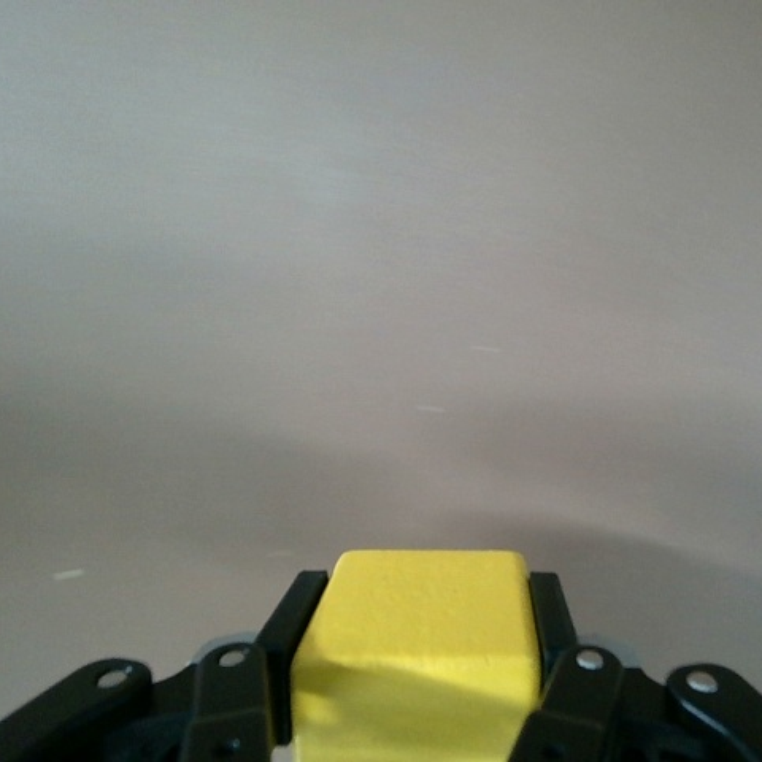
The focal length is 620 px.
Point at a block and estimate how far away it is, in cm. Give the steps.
Location: (416, 665)
Opposite edges: (296, 656), (538, 656)
Size in the image = 538 − 296 = 242 px
True size ≈ 4.7 cm
Distance = focal length × true size / size in the image = 620 × 4.7 / 242 = 12.0 cm
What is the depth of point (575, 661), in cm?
11.4
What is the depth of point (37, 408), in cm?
27.8
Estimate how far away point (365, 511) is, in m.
0.270
